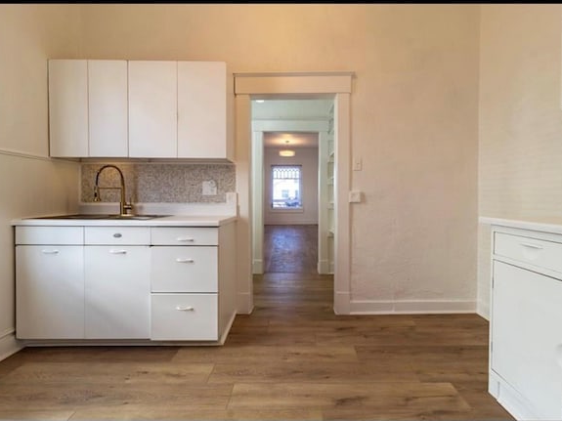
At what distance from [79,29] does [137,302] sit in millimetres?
2305

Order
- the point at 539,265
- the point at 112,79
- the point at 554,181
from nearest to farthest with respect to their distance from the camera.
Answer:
1. the point at 539,265
2. the point at 554,181
3. the point at 112,79

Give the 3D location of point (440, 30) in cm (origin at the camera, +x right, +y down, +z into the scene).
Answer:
(133, -150, 285)

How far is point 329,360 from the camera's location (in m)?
2.08

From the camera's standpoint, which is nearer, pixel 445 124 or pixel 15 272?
pixel 15 272

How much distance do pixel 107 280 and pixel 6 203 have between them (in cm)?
77

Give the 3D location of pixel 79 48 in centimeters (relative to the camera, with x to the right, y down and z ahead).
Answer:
(-166, -134, 289)

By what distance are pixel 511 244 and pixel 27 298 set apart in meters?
2.80

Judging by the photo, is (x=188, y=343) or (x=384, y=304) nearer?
(x=188, y=343)

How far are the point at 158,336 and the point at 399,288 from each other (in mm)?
1938

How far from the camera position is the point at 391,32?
9.40ft

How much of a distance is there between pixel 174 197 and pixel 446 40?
2.63m

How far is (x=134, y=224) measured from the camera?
2239 millimetres

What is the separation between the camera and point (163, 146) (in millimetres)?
2601

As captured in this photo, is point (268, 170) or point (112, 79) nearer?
point (112, 79)

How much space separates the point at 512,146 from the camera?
8.14 feet

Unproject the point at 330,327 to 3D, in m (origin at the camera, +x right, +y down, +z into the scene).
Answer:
(0.38, 0.90, 2.63)

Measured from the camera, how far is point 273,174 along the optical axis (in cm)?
1183

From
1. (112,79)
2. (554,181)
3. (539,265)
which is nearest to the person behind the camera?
(539,265)

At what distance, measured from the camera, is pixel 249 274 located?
3023 millimetres

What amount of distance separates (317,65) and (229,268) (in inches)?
71.4

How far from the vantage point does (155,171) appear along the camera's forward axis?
116 inches

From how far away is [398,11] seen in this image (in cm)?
285
